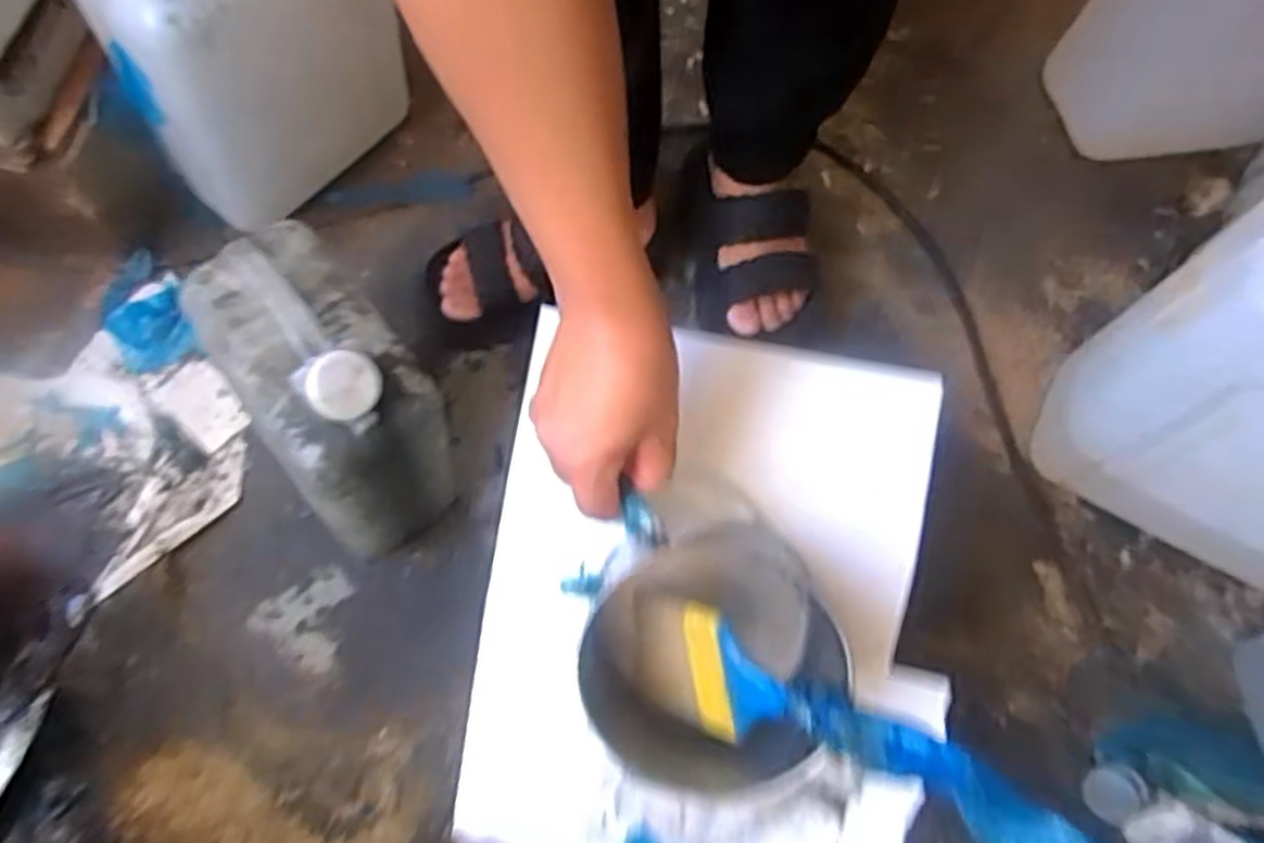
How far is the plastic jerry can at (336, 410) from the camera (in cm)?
67.9
